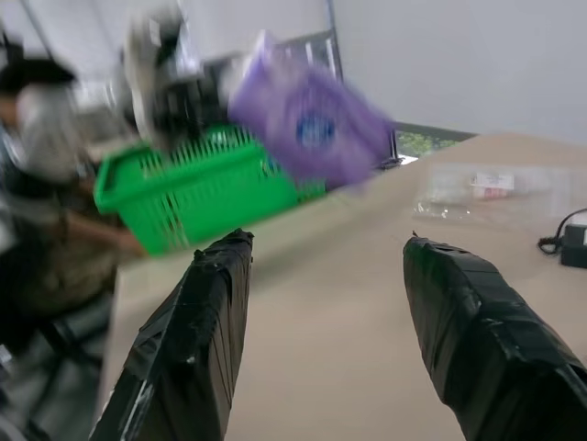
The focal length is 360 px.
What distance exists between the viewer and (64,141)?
31.7cm

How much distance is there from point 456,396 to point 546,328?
2.1 centimetres

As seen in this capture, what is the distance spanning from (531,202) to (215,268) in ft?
1.668

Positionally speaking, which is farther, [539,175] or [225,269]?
[539,175]

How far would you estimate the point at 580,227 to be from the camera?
364mm

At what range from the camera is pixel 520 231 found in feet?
1.373

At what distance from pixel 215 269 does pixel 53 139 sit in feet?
1.049

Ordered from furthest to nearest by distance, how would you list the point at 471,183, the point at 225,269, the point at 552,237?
the point at 471,183
the point at 552,237
the point at 225,269

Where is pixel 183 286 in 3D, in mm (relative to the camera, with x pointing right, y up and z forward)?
(-20, -12, 68)

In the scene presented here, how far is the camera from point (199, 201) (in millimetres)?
581

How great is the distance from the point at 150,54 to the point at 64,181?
183mm

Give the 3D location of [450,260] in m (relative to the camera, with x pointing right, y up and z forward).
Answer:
(0.035, -0.009, 0.077)

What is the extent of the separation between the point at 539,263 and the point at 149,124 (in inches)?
15.55

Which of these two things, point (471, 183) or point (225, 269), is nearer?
point (225, 269)

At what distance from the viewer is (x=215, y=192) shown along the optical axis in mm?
583

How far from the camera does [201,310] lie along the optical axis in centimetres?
6.2

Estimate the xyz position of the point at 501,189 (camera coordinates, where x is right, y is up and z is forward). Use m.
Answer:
(0.296, 0.043, 0.501)

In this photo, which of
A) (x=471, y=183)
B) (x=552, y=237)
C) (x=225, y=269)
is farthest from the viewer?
(x=471, y=183)

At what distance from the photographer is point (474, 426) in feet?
0.217

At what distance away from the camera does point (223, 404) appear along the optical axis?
6.7 cm

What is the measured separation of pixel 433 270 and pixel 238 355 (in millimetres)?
46

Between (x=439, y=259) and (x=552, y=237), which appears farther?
(x=552, y=237)

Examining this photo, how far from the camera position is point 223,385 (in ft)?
0.217
